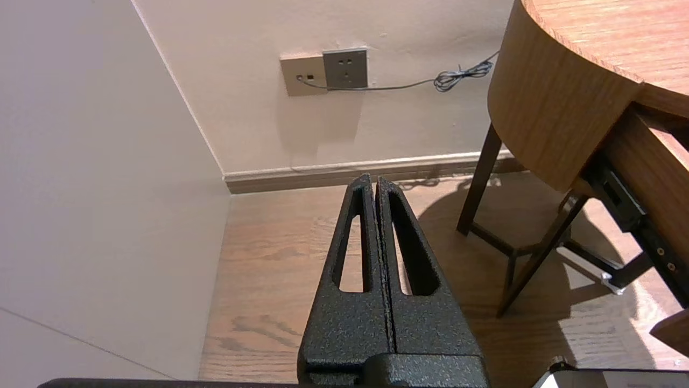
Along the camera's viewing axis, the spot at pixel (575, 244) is 75 centimetres out.
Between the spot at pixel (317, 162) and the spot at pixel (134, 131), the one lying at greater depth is the spot at pixel (317, 162).
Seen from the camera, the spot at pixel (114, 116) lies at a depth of 51 centimetres.
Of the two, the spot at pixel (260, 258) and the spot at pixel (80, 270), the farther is the spot at pixel (260, 258).
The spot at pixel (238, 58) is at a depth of 67 centimetres.
